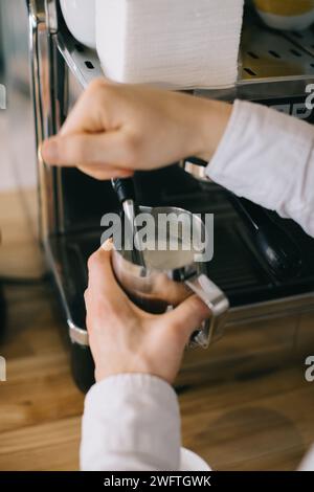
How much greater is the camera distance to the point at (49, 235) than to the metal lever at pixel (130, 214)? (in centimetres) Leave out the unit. 36.8
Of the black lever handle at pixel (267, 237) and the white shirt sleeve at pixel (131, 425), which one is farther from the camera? black lever handle
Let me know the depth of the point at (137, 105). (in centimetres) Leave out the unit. 93.1
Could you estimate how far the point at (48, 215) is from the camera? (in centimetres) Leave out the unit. 134.4
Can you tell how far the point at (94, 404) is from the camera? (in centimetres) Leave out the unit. 91.2
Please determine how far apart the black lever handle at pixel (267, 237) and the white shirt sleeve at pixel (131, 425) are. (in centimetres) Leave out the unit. 28.4
